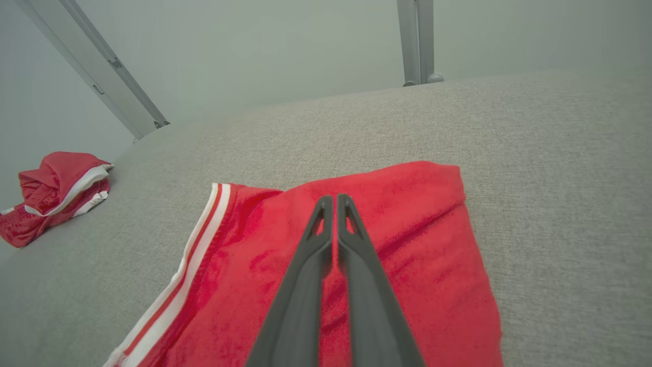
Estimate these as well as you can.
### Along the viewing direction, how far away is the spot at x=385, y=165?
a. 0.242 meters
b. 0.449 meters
a

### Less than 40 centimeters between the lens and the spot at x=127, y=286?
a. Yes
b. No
a

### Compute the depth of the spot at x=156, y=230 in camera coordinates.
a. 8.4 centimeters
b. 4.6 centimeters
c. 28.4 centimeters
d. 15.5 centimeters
c

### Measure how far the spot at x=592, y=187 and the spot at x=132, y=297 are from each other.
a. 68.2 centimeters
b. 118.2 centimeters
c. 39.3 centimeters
c

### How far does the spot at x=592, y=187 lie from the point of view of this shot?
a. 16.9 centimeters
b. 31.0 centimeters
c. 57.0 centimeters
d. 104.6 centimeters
a

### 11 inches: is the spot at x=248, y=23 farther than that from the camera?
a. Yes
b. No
a

